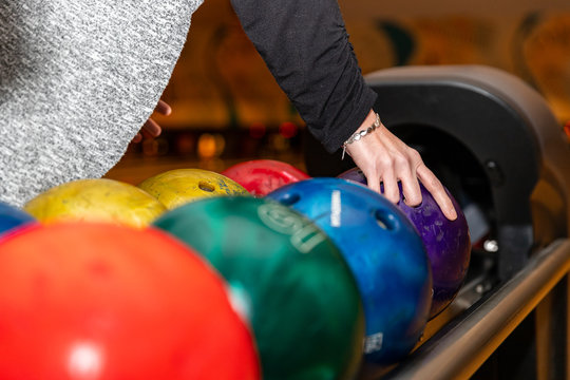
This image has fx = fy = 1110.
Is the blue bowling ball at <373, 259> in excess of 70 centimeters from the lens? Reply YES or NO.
YES
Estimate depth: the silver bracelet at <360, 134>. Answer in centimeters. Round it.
165
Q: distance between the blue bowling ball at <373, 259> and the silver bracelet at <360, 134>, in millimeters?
338
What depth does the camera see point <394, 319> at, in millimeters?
1360
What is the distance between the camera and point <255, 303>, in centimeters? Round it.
115
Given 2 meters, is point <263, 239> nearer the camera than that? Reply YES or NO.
YES
